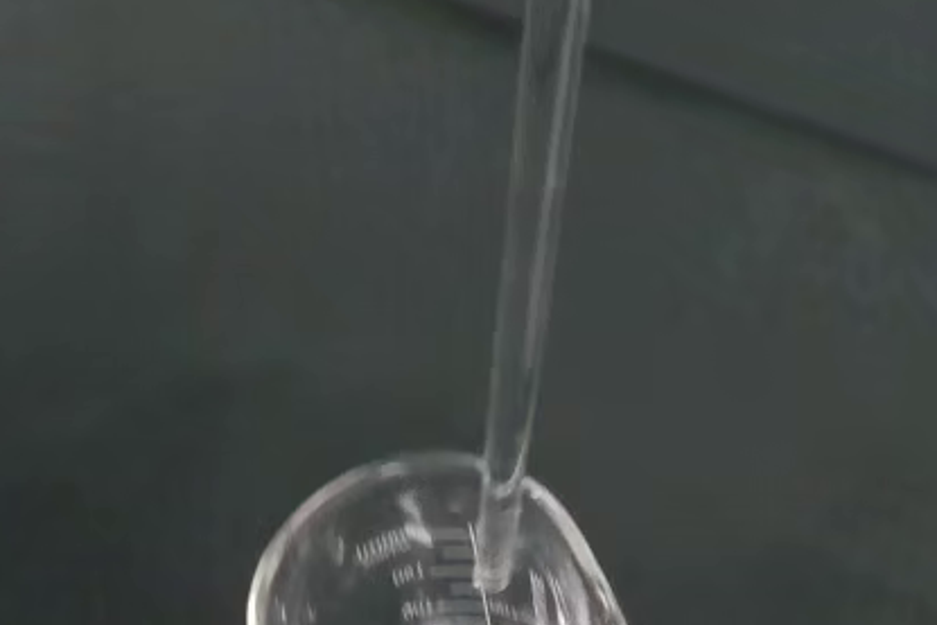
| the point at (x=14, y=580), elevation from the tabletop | 0 cm |
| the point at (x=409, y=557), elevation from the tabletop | 7 cm |
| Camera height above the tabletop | 34 cm |
